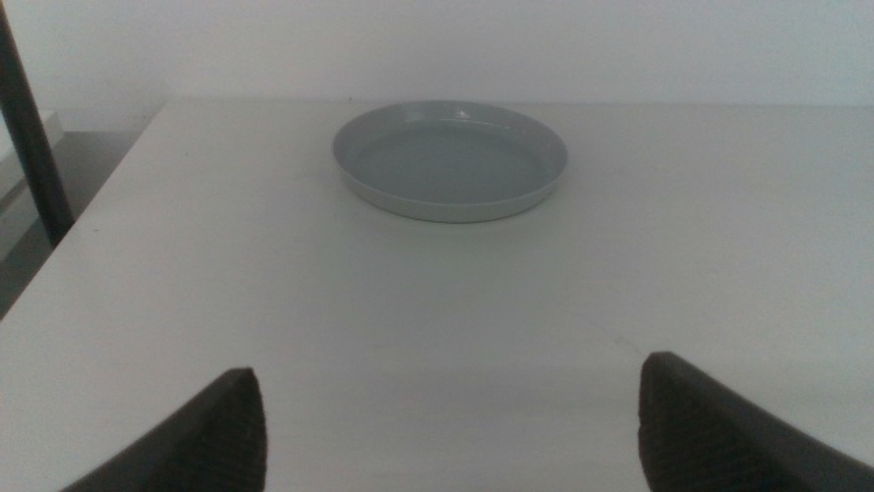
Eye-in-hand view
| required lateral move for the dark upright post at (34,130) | Left |
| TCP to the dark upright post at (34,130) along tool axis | 11 in |
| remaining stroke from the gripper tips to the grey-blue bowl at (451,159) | 16 in |
